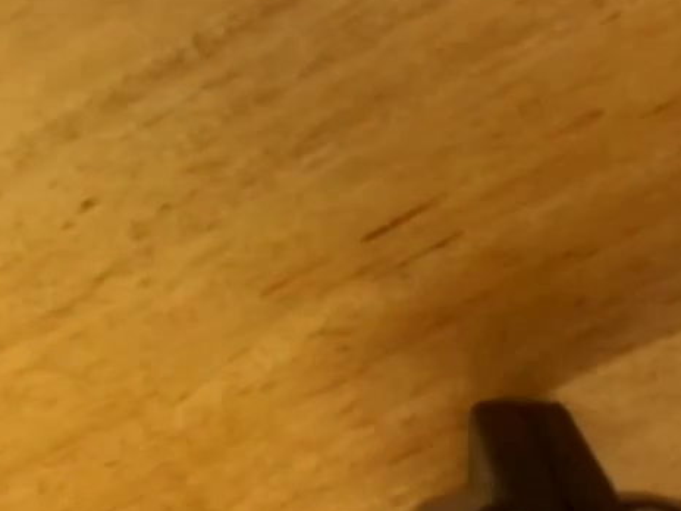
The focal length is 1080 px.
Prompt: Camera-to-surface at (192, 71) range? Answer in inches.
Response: 6.3 inches

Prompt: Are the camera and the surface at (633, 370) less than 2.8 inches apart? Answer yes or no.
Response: no

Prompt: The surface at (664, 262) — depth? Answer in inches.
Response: 6.3 inches

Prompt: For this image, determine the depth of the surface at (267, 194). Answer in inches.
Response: 6.4 inches

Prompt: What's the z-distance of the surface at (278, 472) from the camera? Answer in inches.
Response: 6.8 inches

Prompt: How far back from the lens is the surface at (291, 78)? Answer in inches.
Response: 6.3 inches

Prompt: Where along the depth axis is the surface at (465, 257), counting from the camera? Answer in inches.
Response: 6.4 inches

